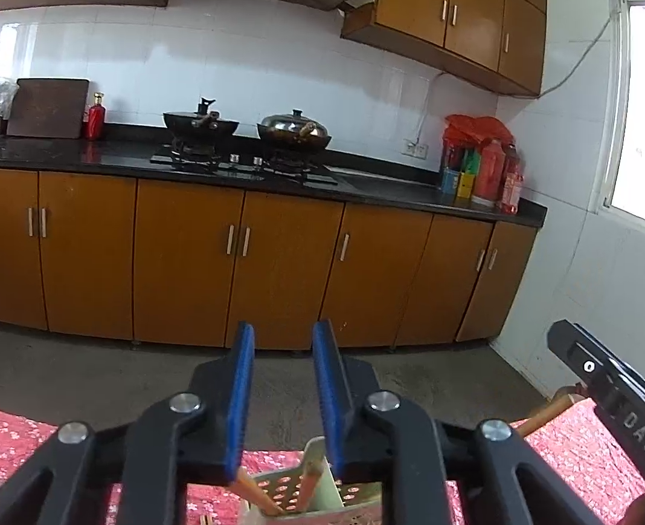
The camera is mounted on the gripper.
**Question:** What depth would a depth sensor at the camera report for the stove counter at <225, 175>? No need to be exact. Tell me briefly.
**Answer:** I'd say 121 centimeters.

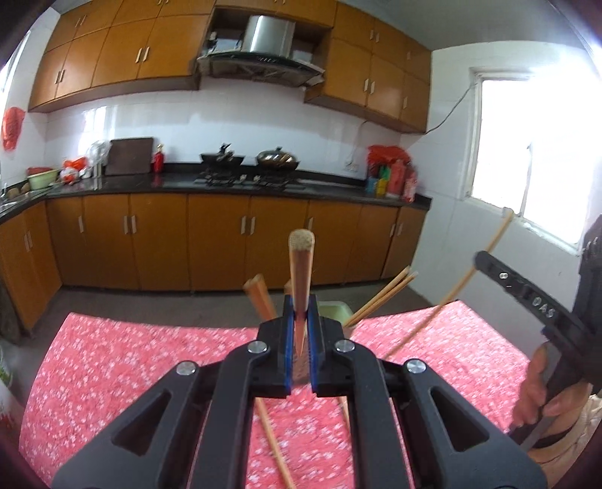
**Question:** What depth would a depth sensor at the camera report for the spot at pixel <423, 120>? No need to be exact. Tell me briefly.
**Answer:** I'd say 171 centimeters.

